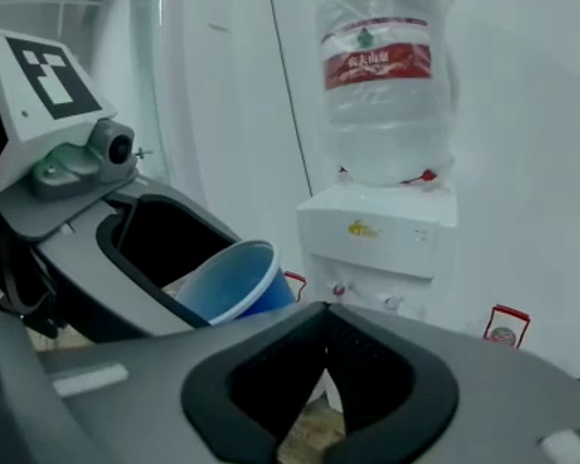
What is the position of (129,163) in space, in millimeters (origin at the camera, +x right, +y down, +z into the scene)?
(-106, -40, 131)

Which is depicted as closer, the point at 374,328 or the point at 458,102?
the point at 374,328

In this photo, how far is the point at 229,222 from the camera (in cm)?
87.2

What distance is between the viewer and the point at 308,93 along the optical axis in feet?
1.934

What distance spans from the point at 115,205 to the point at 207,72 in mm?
773

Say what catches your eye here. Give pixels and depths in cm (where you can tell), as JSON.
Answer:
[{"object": "inverted bottle", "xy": [383, 69], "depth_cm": 26.4}, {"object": "water dispenser", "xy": [377, 241]}]

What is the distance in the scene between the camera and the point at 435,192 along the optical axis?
1.217 ft

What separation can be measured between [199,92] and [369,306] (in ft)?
2.692

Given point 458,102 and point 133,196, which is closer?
point 133,196

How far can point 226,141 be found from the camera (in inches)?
30.97

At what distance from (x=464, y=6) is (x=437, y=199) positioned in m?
0.473

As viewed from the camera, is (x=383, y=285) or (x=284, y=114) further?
(x=284, y=114)

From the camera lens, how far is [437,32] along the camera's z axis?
0.230 m

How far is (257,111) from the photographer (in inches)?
29.20

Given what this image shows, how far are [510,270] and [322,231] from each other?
0.543 m

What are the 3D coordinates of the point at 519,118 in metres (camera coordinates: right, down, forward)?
(0.505, -0.236, 0.305)

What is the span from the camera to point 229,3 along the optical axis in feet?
1.999

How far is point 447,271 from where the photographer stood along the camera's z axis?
1.010 ft
